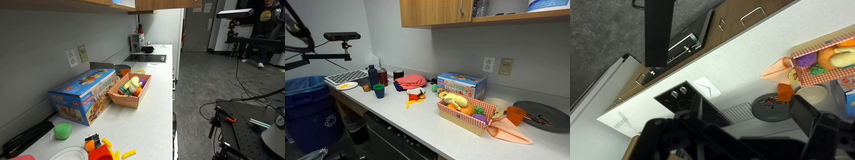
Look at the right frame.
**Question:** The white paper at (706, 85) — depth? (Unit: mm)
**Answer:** The camera is 912 millimetres from the white paper at (706, 85).

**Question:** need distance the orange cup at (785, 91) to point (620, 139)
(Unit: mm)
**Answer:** Roughly 1433 millimetres in a straight line.

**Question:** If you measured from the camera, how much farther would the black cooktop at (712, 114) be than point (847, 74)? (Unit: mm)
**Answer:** About 460 millimetres.

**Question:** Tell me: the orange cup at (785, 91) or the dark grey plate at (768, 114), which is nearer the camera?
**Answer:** Going with the orange cup.

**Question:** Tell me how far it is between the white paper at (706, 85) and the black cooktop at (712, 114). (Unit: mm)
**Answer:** About 248 millimetres apart.

